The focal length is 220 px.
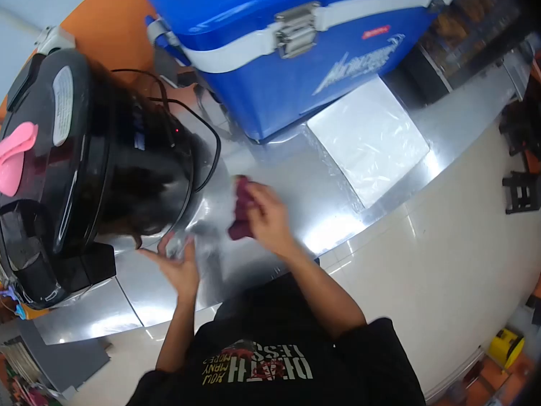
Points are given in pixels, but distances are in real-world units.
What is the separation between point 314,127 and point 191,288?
432 mm

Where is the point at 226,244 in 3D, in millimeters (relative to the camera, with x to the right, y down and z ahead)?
(-110, 107, 551)

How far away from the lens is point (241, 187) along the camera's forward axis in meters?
0.41

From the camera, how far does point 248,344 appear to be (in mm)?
263

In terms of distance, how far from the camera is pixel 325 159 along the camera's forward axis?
0.49 meters

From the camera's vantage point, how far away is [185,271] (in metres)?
0.38

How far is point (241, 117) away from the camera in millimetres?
510

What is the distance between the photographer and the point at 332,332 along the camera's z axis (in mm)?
359

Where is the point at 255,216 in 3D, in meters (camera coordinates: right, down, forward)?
(-0.026, 0.024, 0.390)

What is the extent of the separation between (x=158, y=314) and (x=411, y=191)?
0.81 m

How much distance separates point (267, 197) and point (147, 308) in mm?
548

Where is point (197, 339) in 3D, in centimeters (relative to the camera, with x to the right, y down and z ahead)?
(-17.7, 35.7, 47.4)

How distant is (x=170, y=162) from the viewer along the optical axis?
1.588 ft

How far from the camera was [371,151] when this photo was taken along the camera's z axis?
48.6 centimetres

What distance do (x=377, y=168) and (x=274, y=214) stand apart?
294 millimetres

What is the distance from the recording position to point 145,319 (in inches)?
22.17
